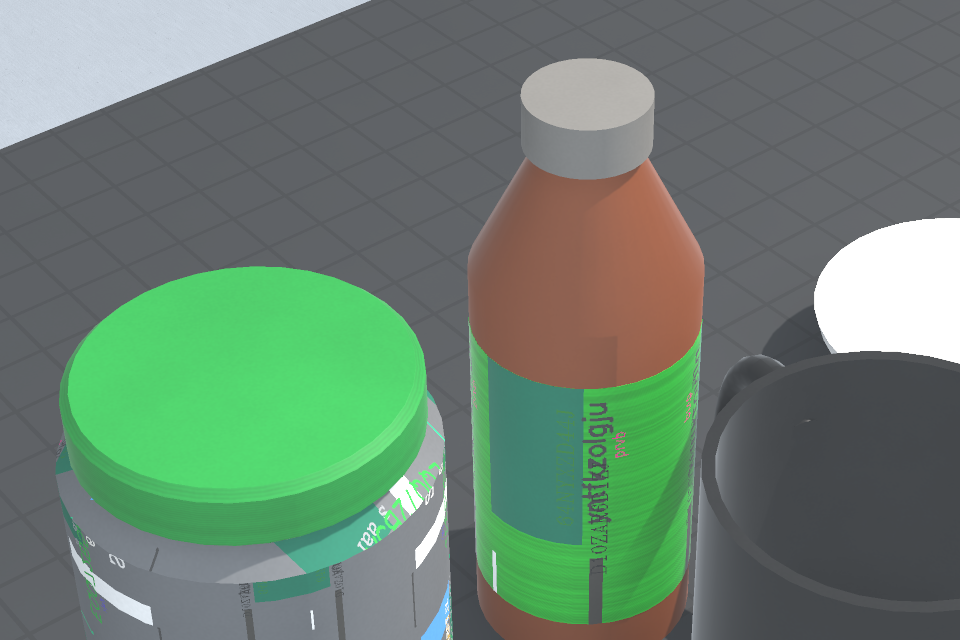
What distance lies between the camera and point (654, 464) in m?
0.536

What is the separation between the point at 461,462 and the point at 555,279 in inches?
5.57

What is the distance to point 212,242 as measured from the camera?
72.0 centimetres

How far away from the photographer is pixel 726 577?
18.54 inches

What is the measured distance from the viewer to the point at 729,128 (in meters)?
0.766

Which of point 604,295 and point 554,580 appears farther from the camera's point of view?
point 554,580

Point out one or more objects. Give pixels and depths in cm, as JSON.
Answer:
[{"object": "jar", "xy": [255, 466], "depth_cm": 42.2}]

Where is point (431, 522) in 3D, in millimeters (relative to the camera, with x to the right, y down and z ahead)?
(-10, 41, 451)

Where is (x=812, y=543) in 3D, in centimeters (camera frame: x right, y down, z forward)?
(8.1, 5.4, 54.1)

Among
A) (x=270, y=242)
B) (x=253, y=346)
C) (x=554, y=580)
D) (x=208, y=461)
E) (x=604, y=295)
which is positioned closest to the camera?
(x=208, y=461)

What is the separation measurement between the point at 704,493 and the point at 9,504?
234mm

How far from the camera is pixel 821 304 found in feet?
2.120

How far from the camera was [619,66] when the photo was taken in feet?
1.662

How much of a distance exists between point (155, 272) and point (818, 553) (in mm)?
258

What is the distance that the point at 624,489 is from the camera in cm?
53.6

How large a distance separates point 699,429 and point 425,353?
8.8 cm

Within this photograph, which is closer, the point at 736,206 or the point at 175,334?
the point at 175,334

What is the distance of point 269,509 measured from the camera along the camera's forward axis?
1.376 feet
